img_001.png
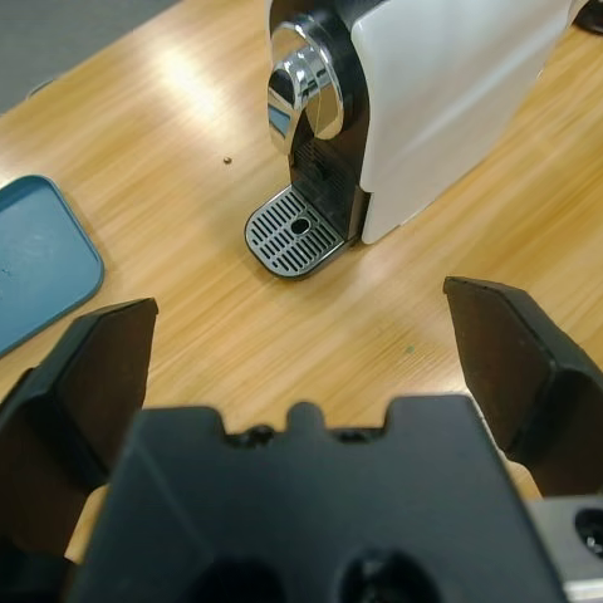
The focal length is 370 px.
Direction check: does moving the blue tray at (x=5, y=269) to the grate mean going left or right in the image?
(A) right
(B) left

A

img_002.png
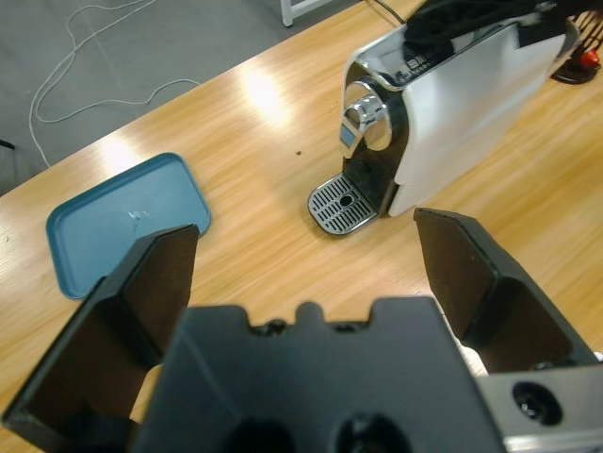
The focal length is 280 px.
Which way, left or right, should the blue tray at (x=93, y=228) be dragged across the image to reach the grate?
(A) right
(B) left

A

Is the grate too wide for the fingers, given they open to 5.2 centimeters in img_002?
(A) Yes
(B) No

A

